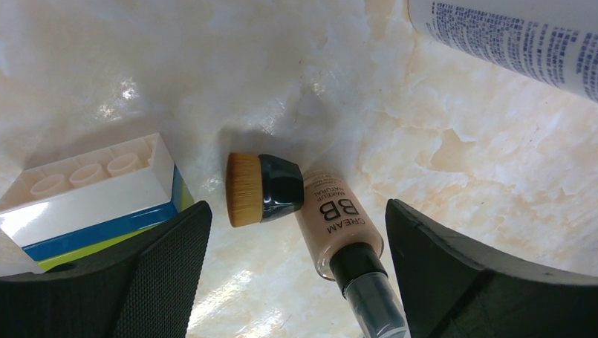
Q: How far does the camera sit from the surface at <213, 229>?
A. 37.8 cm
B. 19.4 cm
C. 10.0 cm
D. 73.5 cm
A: B.
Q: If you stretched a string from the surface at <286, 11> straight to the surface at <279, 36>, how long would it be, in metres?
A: 0.011 m
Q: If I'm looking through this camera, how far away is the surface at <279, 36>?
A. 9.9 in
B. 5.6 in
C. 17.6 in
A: B.
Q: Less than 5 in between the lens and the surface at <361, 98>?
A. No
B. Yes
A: A.
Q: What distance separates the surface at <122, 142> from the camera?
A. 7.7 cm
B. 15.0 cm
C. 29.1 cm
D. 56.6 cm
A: B.
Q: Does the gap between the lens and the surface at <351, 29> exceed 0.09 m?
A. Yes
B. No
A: A.
